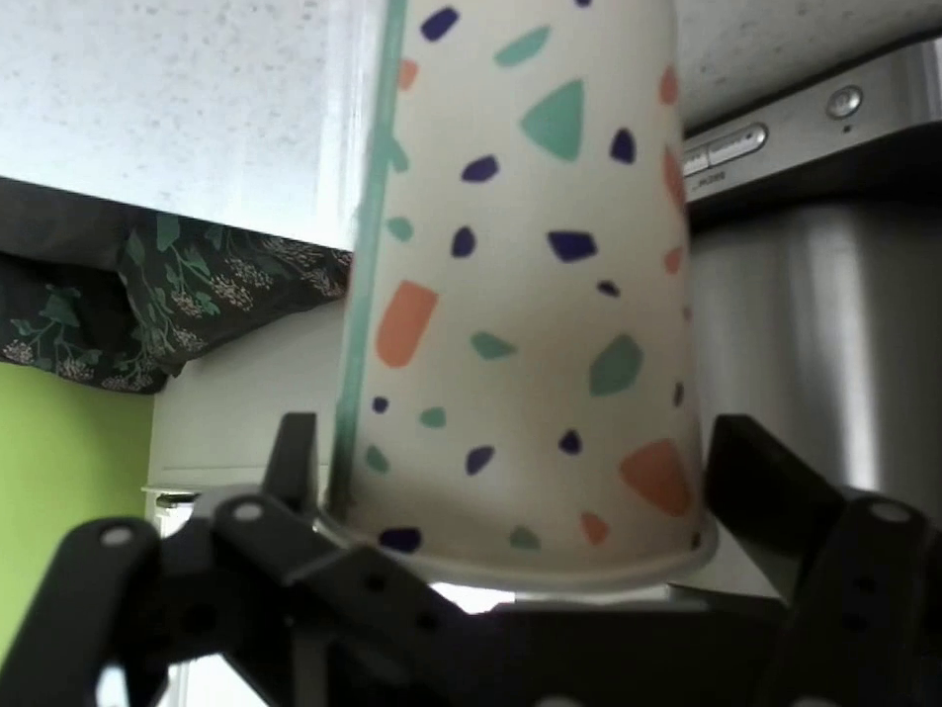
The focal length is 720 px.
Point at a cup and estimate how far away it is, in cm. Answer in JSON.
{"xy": [519, 441], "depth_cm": 12.4}
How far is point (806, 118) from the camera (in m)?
0.24
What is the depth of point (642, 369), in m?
0.13
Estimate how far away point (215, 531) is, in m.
0.11
